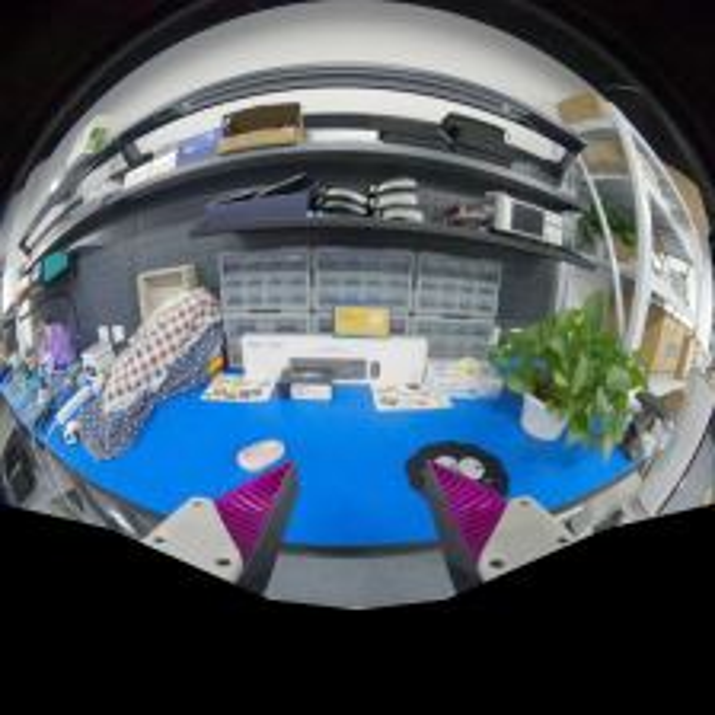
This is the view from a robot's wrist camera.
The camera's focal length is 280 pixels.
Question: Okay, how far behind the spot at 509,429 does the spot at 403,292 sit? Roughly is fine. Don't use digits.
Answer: seventeen centimetres

